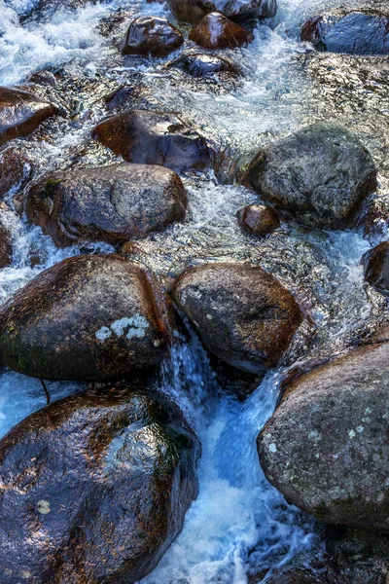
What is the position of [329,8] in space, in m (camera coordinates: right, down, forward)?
(2.25, -4.73, 8.97)

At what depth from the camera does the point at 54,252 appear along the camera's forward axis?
5.44m

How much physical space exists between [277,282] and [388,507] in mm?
2032

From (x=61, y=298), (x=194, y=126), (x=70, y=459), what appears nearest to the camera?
(x=70, y=459)

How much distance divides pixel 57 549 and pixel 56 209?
3258mm

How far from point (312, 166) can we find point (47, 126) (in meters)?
3.56

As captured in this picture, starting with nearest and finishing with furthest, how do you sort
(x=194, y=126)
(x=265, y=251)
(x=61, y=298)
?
(x=61, y=298)
(x=265, y=251)
(x=194, y=126)

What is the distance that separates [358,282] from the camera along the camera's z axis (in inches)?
189

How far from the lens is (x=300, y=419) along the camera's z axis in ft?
11.2

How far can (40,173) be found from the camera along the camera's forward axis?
20.2 feet

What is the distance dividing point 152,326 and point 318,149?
260 cm

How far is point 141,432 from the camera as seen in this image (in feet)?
12.2

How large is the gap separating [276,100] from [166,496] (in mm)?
5536

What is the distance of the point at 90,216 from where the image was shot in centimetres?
521

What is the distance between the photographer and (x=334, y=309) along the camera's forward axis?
15.1 feet

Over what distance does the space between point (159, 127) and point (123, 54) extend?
2913mm

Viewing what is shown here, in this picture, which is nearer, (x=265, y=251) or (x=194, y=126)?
(x=265, y=251)

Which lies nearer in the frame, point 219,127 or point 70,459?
point 70,459

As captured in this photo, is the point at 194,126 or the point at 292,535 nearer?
the point at 292,535

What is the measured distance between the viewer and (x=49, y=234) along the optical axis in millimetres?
5547

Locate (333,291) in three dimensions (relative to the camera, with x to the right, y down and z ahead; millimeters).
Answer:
(1226, -4, 4758)

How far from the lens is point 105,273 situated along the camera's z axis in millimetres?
4426

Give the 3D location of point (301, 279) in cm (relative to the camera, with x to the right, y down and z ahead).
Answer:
(97, -11, 483)
